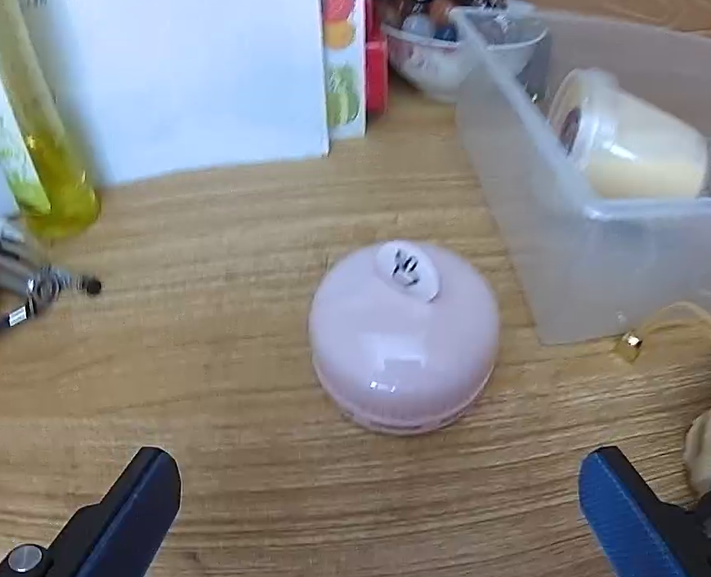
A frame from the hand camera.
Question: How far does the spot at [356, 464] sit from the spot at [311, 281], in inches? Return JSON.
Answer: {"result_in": 3.2}

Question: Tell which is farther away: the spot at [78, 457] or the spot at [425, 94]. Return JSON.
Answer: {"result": "spot at [425, 94]"}

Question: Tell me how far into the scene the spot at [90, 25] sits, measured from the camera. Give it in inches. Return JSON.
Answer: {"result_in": 7.6}

